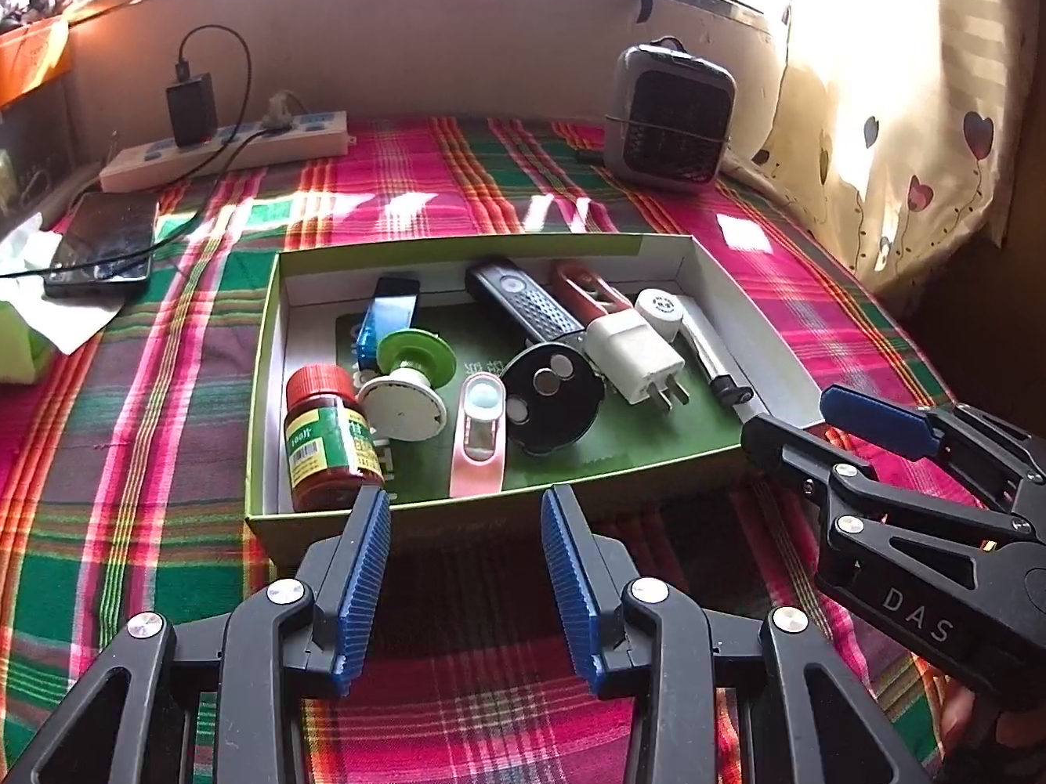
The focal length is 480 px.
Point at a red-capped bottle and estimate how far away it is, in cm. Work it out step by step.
Position in the image: (327, 438)
Endpoints: (284, 442), (370, 430)
Size in the image = sqrt((370 - 284)^2 + (442 - 430)^2) = 87 px
True size ≈ 3.0 cm
Depth = focal length * true size / size in the image = 480 * 3.0 / 87 = 16.6 cm
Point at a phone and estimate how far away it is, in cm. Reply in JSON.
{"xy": [107, 242], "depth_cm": 26.0}
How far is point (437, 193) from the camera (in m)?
0.355
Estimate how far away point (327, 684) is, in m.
0.065
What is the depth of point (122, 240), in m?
0.269
